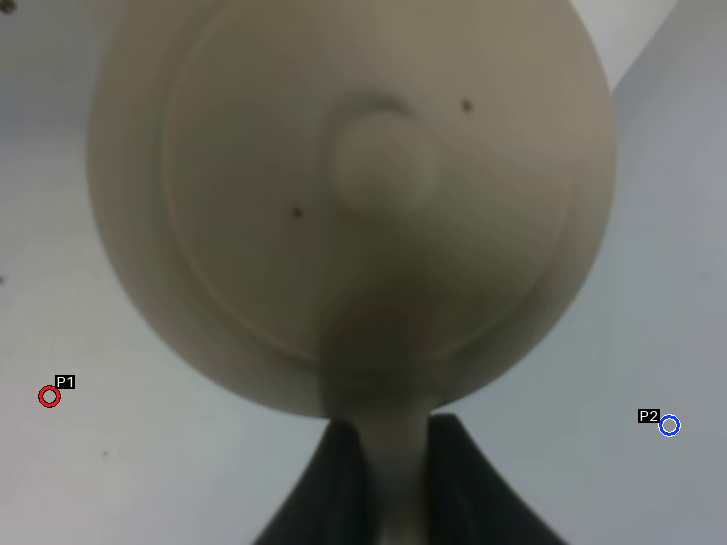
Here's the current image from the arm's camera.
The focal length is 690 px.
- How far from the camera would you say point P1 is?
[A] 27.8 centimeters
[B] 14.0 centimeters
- A
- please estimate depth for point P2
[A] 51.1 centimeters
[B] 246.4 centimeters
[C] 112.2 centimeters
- A
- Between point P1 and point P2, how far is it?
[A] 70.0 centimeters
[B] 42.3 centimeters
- B
